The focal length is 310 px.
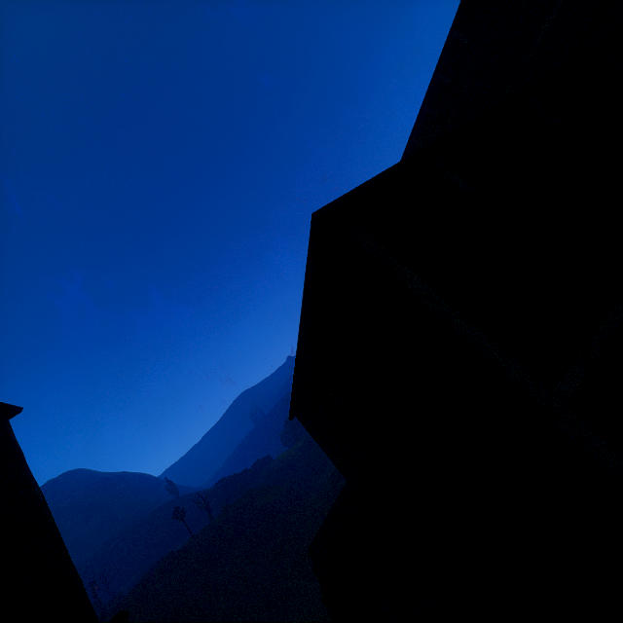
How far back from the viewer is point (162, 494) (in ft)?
220

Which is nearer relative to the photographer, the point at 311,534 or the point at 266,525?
the point at 311,534

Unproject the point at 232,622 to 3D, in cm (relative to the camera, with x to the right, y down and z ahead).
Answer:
(-469, 1838, 1841)

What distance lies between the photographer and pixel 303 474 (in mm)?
40656

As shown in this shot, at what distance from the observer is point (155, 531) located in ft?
148

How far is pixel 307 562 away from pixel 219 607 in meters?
5.82

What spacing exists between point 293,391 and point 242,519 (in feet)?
88.7

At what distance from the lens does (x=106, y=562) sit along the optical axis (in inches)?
1665

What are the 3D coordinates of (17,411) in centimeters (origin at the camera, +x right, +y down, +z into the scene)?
(-699, 237, 739)

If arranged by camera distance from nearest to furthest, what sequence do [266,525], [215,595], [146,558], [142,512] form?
[215,595], [266,525], [146,558], [142,512]

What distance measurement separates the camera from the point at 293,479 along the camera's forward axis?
40031 mm

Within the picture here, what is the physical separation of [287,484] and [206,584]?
18.2m

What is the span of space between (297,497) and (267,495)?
126 inches

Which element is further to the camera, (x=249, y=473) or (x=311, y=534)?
(x=249, y=473)

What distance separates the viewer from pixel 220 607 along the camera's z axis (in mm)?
19172

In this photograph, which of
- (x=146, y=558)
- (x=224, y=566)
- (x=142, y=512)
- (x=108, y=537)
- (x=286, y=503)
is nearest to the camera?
(x=224, y=566)

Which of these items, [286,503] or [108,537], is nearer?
[286,503]

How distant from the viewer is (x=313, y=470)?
40656mm

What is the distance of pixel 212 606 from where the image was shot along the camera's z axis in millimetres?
19156

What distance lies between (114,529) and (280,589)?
156 ft

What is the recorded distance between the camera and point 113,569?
41.5m

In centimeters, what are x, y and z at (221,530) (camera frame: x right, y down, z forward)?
(-788, 1912, 2725)

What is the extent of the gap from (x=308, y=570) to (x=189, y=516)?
36470mm
